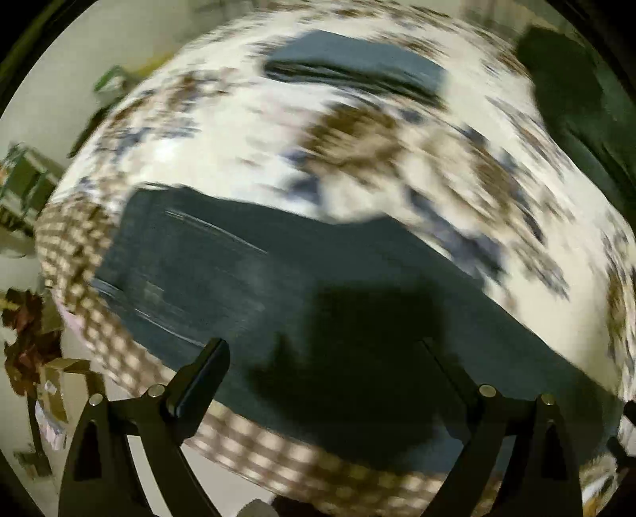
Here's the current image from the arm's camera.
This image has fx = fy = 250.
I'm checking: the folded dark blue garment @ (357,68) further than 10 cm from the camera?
Yes.
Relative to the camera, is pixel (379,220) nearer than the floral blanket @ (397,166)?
Yes.
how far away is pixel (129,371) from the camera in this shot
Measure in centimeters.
21.9 cm.
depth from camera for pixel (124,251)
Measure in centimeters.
21.4 cm.
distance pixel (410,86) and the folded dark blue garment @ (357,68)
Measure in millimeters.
95 mm.
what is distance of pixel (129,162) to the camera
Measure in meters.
0.310 m.
